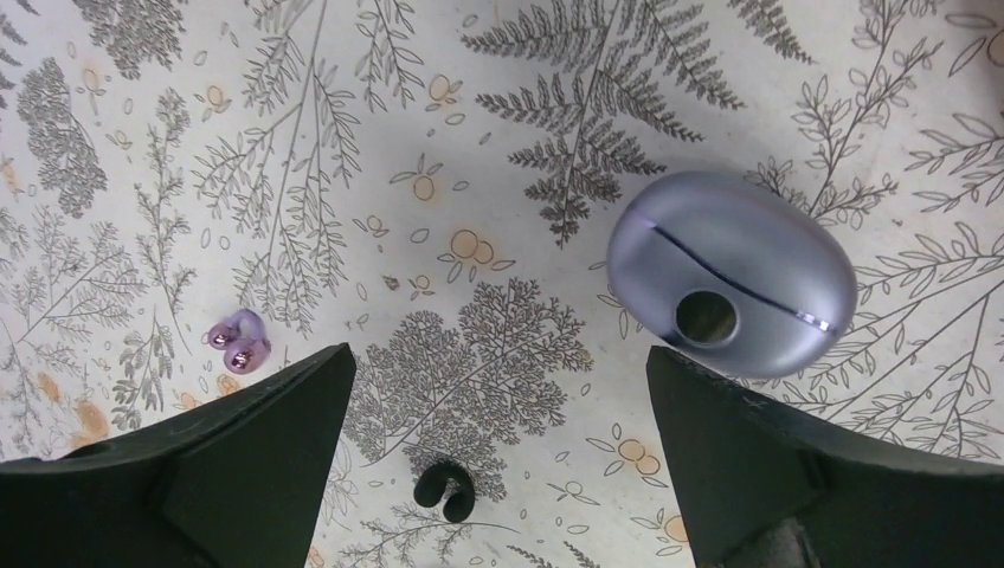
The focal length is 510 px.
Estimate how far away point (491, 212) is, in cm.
17.2
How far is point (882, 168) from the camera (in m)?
0.13
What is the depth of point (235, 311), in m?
0.24
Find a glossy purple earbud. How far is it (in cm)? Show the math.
Pixel: (245, 349)
Edges: (226, 320), (260, 364)
Size in pixels = sqrt((260 - 226)^2 + (364 - 320)^2) = 56 px
Physical size ≈ 2.7 cm
Depth = focal length * physical size / size in pixels = 510 * 2.7 / 56 = 24.6 cm
